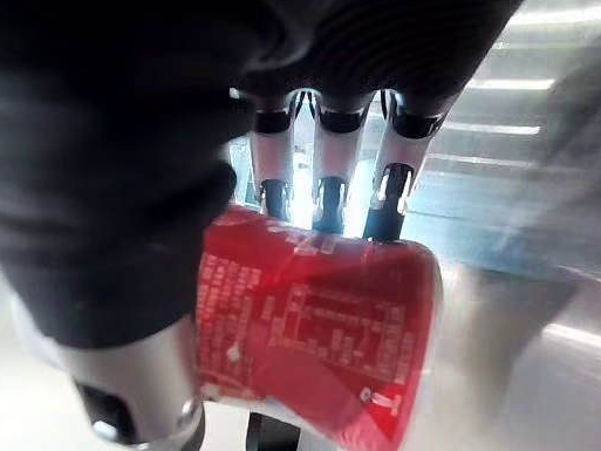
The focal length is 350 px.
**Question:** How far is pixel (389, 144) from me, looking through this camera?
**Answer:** The depth is 123mm.

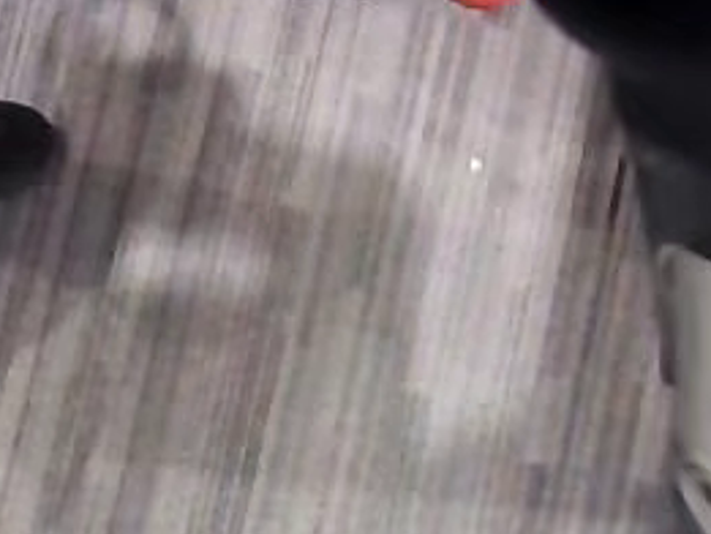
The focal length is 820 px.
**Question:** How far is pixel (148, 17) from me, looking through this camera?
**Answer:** The depth is 547mm.

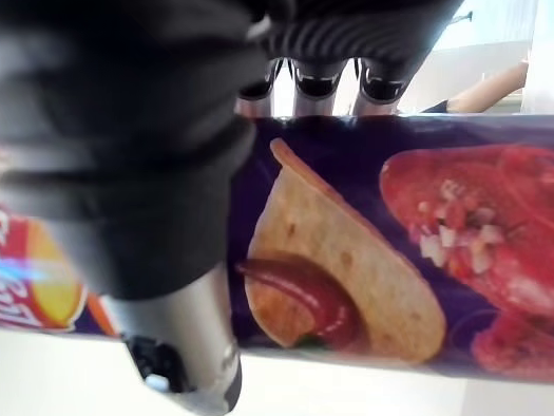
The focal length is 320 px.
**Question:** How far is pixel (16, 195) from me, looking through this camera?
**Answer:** The depth is 50mm.

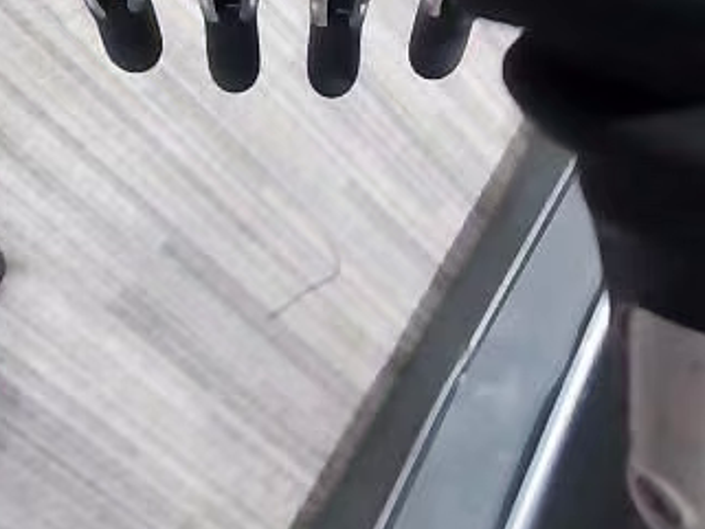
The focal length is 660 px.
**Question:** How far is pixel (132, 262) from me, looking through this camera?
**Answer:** The depth is 558mm.

